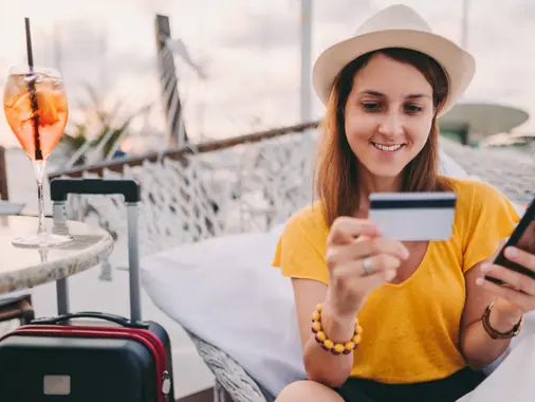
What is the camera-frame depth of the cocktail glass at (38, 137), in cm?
88.2
